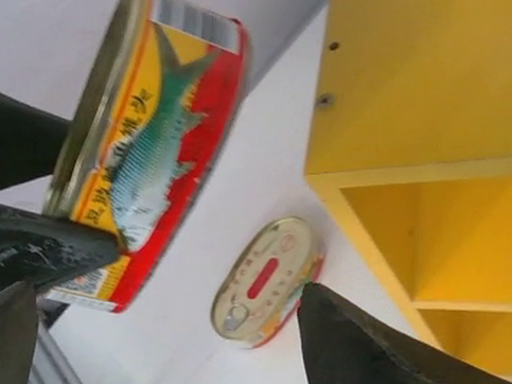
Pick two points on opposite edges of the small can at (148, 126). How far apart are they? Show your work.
Actual span ≈ 12.4 cm
Opposite edges: (81, 303), (195, 7)
Apparent span = √((195 - 81)² + (303 - 7)²) = 317 px
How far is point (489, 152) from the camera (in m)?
0.201
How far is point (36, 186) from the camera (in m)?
0.728
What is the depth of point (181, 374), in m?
0.636
